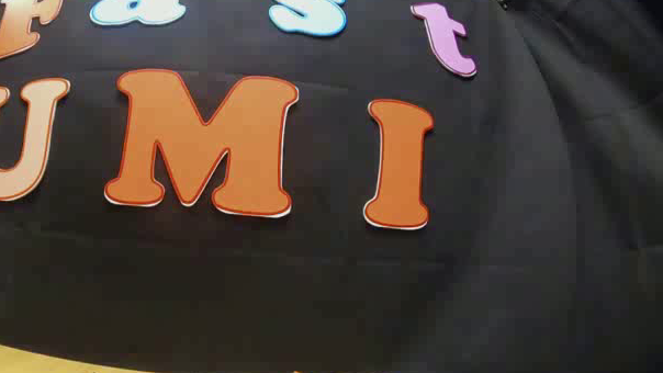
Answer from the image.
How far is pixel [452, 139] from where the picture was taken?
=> 79.2 centimetres
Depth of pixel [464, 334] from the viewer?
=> 69.9 centimetres
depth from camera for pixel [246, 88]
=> 67.3 centimetres
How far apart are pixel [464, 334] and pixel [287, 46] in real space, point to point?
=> 80.6 centimetres
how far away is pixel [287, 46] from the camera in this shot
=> 72.4 centimetres
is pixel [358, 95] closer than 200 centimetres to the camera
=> Yes
